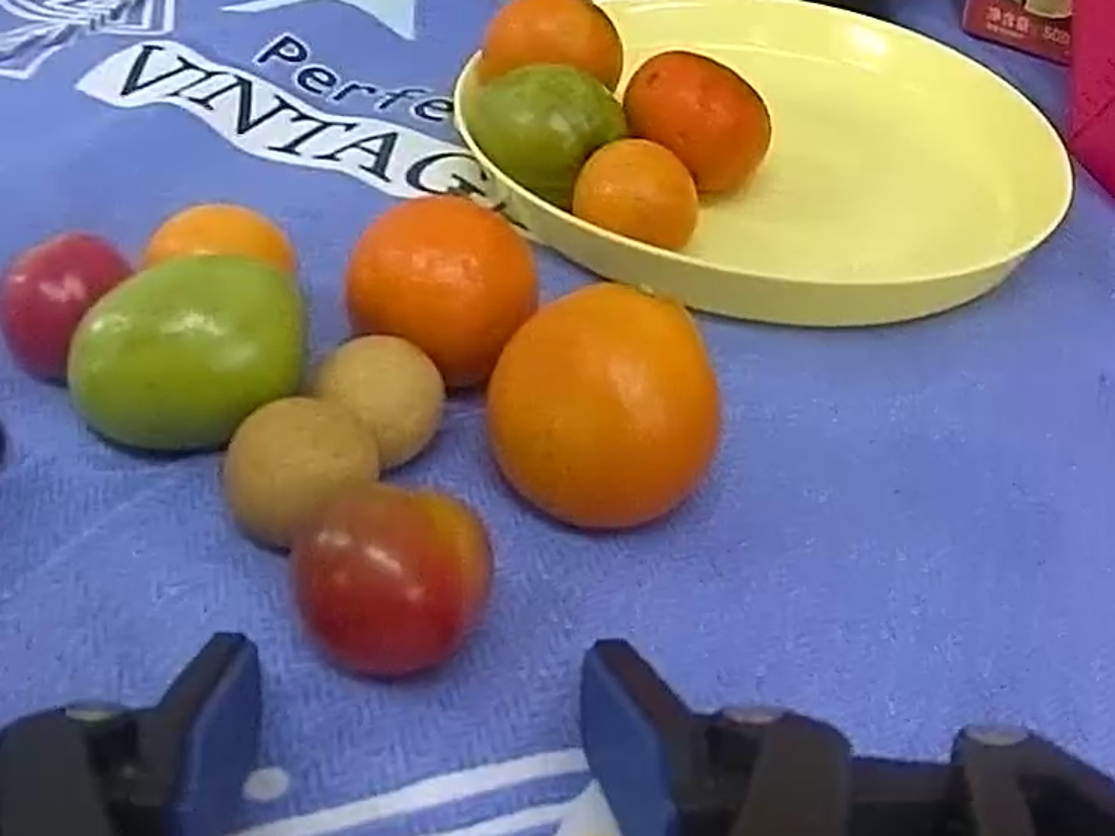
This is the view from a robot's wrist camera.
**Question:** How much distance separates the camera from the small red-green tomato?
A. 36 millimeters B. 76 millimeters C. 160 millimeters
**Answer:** C. 160 millimeters

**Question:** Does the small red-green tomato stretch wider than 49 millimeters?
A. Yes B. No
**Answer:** B. No

